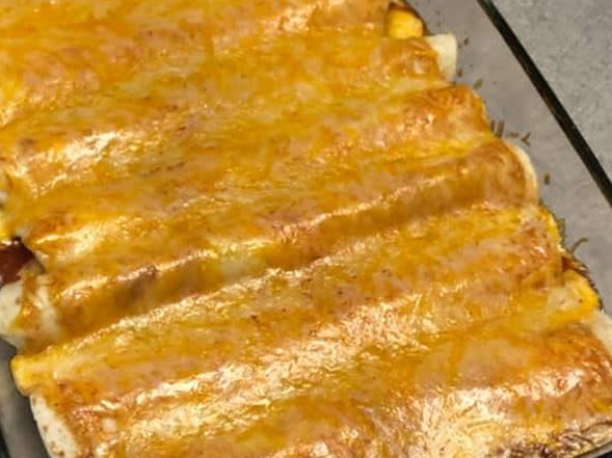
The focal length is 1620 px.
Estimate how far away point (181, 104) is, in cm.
61.5
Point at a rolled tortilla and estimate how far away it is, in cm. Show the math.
Position in the image: (291, 326)
Opposite edges: (37, 409), (557, 239)
Size in the image = √((557 - 37)² + (409 - 239)²) = 547 px
Actual size ≈ 19.5 cm
Depth = focal length · actual size / size in the image = 1620 · 19.5 / 547 = 57.8 cm
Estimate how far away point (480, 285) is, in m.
0.594
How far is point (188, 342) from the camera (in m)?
0.567
